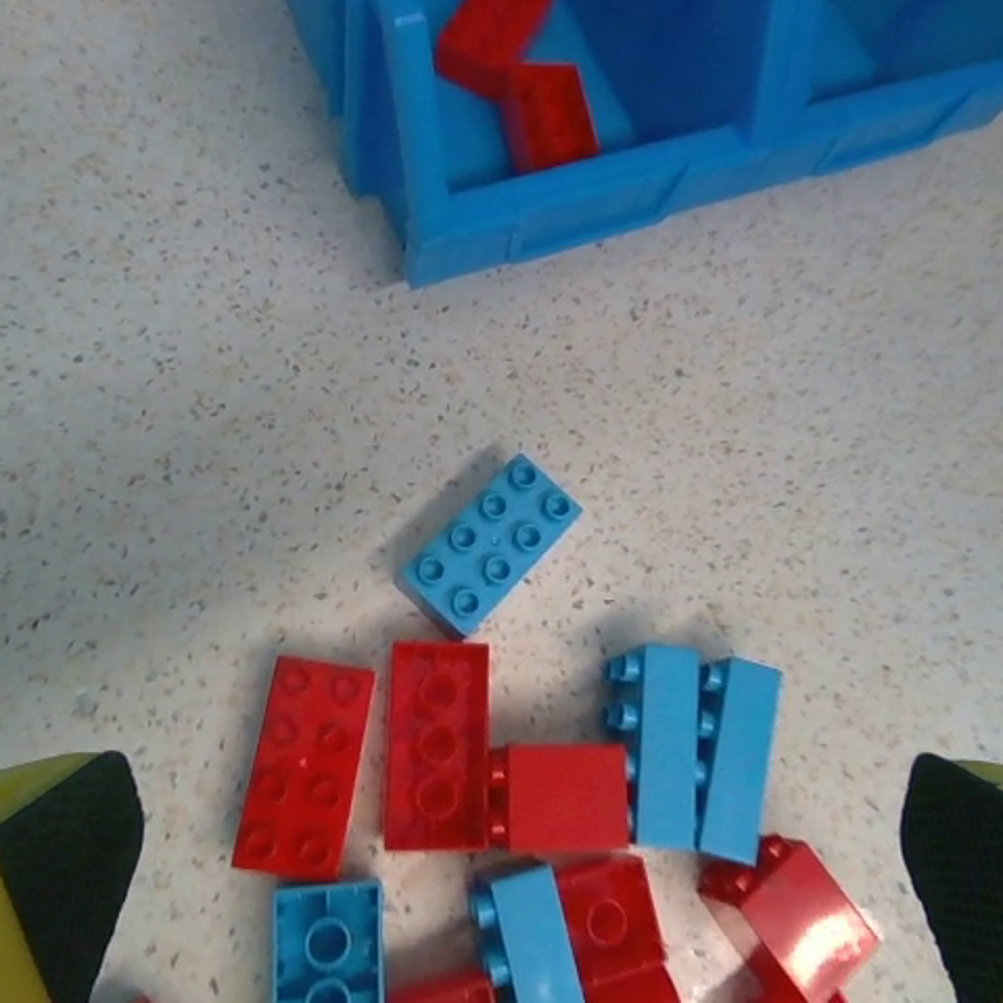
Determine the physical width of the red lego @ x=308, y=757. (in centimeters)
3.1 centimeters
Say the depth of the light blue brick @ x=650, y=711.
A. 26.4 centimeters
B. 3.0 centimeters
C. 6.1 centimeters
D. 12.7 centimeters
A
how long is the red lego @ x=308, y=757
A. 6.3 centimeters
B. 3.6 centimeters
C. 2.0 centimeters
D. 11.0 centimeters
A
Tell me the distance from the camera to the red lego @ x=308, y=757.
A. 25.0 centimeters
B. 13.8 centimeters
A
